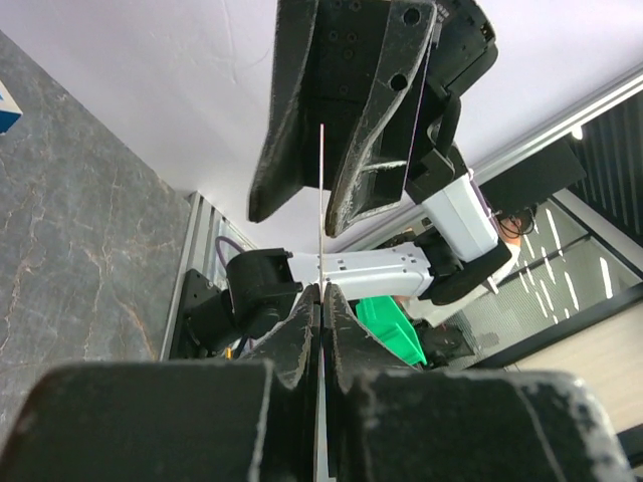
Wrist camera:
### Tell me how far into the scene point column 263, row 141 sits, measured from the camera. (Unit: cm) Leave out the unit.
68.4

### Tell me how far into the scene point column 125, row 297 sits, measured from the camera. (Unit: cm) Leave out the unit.
43.1

### Tell me how far into the scene point column 202, row 229 sits, measured from the camera. (Unit: cm) Leave out the unit.
66.1

